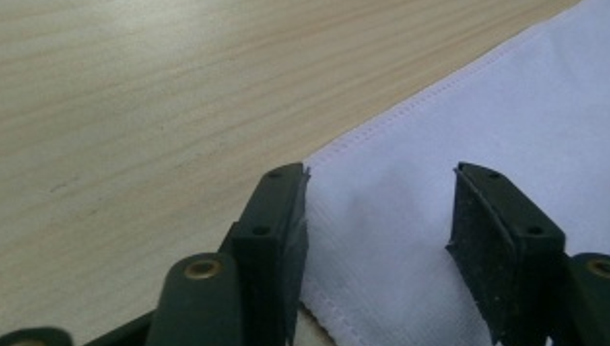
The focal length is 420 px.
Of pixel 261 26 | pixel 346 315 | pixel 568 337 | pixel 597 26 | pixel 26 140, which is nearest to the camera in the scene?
pixel 568 337

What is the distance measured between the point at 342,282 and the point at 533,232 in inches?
1.65

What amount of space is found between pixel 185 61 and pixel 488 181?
10.6 centimetres

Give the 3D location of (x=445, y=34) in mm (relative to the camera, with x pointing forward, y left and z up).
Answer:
(181, -62, 61)

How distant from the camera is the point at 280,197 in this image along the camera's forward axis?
0.085 meters

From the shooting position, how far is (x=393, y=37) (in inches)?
6.79

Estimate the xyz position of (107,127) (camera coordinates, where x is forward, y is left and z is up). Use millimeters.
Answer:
(127, 57, 13)

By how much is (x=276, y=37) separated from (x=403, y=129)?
2.39 inches

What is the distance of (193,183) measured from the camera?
12.2cm

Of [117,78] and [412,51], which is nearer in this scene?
[117,78]

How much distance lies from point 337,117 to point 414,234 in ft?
0.180

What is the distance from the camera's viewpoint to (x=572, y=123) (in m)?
0.163

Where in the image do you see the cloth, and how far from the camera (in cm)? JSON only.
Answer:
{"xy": [511, 121], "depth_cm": 15.8}

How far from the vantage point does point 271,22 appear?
0.164 m

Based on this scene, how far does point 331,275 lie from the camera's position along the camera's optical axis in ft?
0.312

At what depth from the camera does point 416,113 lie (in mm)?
145

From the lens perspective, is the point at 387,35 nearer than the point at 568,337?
No

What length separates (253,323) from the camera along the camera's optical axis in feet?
0.249
